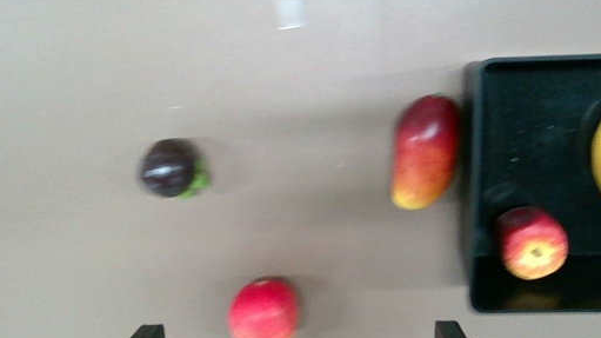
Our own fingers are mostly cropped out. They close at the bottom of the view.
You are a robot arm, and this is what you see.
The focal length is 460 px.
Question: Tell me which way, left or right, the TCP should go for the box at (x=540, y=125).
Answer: right

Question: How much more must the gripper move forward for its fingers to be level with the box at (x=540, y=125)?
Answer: 324 mm

